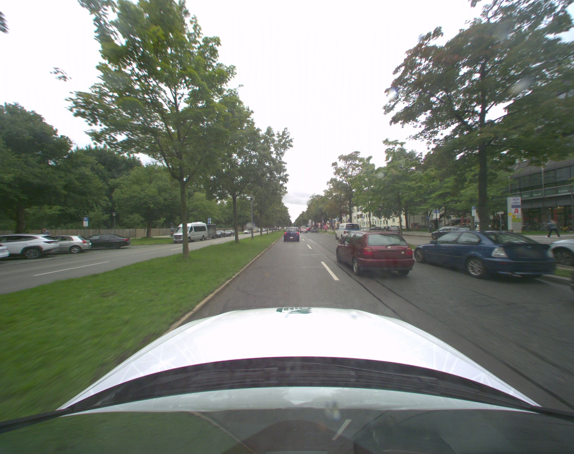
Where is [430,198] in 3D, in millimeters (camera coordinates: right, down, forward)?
(23314, -4439, 35973)

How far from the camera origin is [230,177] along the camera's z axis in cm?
1239

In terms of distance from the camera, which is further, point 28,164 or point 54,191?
point 54,191

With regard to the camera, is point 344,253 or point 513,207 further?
point 513,207

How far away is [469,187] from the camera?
10.7 meters

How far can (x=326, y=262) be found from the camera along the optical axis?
9.18 meters

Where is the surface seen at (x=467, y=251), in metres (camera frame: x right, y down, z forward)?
(5.46, 0.78, 6.64)

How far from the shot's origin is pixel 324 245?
59.0 ft

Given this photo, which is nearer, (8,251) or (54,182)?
(8,251)

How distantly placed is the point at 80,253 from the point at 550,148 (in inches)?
1139

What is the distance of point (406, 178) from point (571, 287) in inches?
540

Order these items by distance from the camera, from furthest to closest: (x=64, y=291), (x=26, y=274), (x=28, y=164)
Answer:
(x=28, y=164) > (x=26, y=274) > (x=64, y=291)

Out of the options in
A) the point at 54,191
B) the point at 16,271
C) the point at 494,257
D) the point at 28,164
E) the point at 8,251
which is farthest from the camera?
the point at 54,191

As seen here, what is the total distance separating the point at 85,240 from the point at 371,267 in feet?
73.7

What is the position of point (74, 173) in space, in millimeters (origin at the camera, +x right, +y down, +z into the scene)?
(-18769, -4476, 18612)

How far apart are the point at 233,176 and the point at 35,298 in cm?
972

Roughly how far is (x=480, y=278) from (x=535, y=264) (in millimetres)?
1210

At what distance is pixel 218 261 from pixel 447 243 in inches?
332

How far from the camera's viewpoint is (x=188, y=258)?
8.37 meters

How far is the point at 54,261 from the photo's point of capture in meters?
12.6

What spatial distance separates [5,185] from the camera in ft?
41.0

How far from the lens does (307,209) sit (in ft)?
246

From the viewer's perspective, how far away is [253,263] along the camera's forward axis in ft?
29.5
